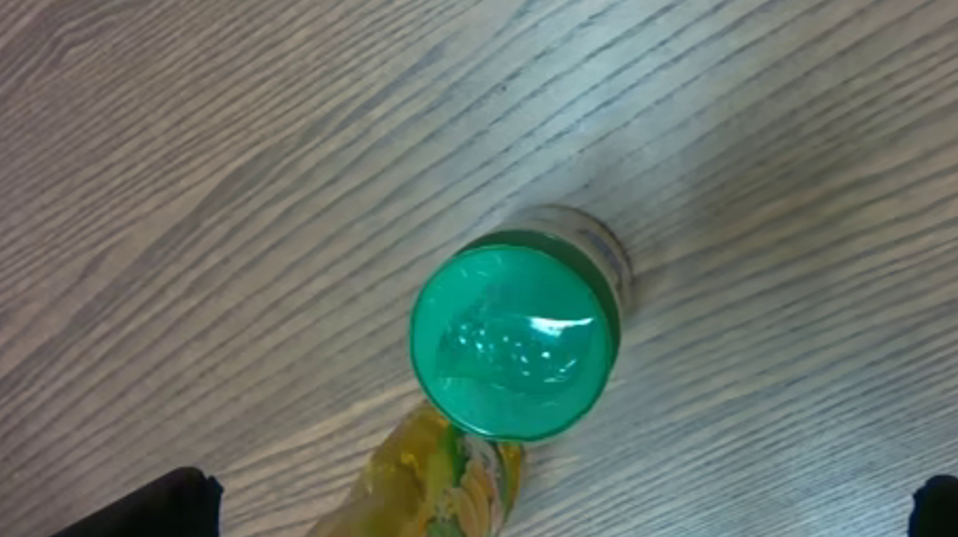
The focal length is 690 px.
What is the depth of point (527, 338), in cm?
21.1
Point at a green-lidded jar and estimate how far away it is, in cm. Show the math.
Pixel: (525, 302)
Endpoints: (457, 254), (598, 395)
Span in pixels = sqrt((598 - 457)^2 + (395 - 254)^2) = 199 px
Physical span ≈ 6.1 cm
Depth = focal length * physical span / span in pixels = 690 * 6.1 / 199 = 21.2 cm
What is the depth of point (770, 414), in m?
0.294
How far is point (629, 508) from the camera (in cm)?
31.2
